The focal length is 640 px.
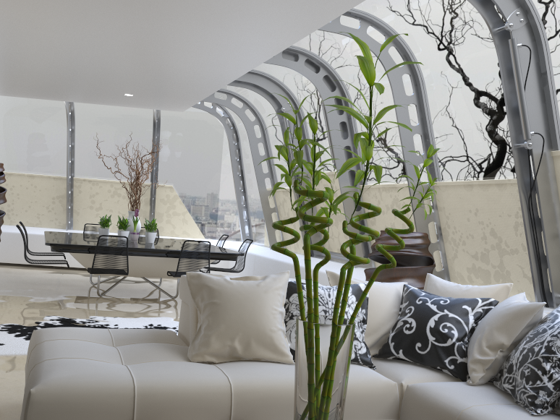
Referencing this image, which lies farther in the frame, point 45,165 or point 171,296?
point 45,165

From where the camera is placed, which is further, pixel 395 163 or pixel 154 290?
pixel 154 290

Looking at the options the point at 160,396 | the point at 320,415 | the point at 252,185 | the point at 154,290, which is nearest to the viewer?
the point at 320,415

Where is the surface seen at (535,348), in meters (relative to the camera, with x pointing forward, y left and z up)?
(3.02, -1.20, -0.65)

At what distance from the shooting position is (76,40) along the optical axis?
256 inches

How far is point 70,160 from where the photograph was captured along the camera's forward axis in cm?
1190

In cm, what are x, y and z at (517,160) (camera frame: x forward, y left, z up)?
(488, -179, 37)

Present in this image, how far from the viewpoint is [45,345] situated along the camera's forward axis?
11.4 ft

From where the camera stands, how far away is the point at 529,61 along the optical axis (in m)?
4.71

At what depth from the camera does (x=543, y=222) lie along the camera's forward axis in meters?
4.87

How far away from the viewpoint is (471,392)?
313cm

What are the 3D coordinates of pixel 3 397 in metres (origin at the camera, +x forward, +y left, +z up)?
(4.01, 1.75, -1.19)

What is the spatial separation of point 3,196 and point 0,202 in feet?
0.40

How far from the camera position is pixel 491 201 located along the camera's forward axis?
5.61 metres

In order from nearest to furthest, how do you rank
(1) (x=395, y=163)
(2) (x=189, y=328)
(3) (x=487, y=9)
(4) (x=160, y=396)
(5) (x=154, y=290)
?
1. (4) (x=160, y=396)
2. (2) (x=189, y=328)
3. (3) (x=487, y=9)
4. (1) (x=395, y=163)
5. (5) (x=154, y=290)

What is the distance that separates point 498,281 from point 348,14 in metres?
2.82

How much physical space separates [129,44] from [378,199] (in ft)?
10.6

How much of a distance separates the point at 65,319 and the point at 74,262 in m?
5.26

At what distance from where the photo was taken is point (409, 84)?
257 inches

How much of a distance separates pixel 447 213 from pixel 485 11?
2.12 m

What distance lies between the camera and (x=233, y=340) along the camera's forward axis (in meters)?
3.42

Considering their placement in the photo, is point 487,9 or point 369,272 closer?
point 487,9

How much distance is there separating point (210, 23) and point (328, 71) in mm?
2415
